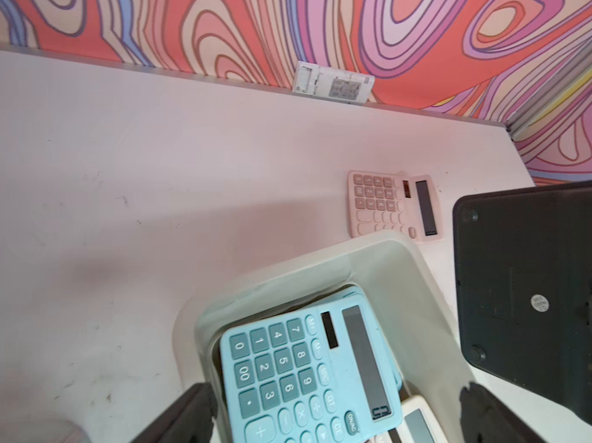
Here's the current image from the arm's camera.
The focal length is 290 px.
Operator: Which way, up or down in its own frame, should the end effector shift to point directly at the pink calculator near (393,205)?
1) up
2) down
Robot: 2) down
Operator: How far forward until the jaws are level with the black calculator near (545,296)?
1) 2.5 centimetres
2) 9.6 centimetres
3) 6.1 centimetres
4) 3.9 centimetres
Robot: 3) 6.1 centimetres
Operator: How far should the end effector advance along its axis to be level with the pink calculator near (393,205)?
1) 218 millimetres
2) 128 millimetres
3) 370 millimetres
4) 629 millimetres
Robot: 3) 370 millimetres
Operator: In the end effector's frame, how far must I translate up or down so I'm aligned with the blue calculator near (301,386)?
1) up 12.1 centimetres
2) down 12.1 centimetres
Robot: 2) down 12.1 centimetres
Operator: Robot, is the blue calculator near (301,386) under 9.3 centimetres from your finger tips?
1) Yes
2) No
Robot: 2) No
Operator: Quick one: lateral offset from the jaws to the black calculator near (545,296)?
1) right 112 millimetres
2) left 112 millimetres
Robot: 1) right 112 millimetres
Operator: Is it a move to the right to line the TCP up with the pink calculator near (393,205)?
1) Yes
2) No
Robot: 1) Yes
